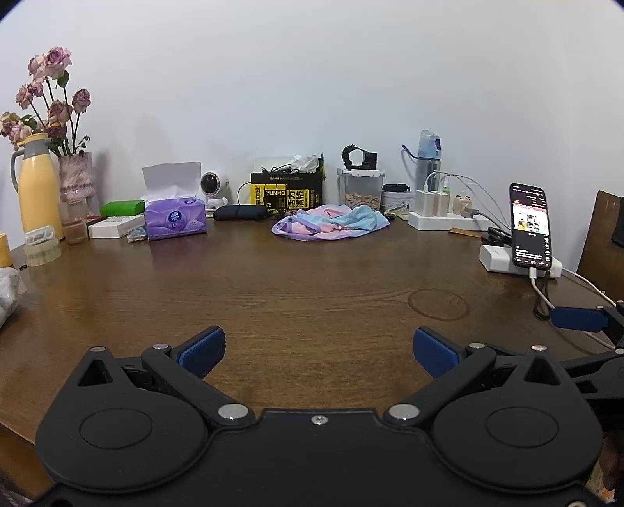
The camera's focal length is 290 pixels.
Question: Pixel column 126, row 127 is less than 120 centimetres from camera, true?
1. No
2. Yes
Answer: 2.

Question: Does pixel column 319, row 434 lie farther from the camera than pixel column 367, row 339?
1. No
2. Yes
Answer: 1.

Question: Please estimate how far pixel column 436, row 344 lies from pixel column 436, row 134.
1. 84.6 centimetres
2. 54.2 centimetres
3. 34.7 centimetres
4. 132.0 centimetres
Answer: 1.

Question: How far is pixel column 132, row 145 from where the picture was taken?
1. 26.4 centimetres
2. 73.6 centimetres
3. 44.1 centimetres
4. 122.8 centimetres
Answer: 2.

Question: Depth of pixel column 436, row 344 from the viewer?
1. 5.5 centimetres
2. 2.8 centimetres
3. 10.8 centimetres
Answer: 3.

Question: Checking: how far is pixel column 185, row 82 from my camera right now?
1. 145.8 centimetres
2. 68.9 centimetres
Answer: 2.

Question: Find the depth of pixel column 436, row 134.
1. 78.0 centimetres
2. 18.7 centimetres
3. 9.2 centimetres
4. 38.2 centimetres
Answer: 1.

